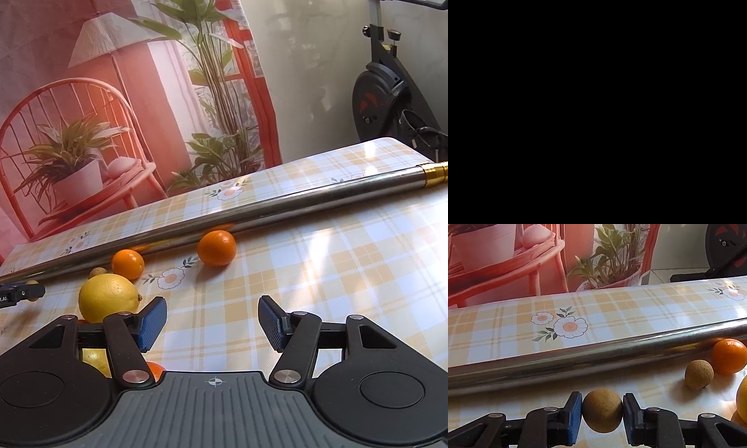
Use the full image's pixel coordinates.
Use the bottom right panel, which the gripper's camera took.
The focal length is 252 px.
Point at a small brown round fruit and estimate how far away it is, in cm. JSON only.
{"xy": [602, 410], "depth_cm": 13.5}
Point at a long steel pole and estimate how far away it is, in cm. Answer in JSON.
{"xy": [571, 360], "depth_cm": 21.4}
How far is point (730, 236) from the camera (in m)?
1.10
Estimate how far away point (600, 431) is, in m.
0.14
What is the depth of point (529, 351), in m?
0.26
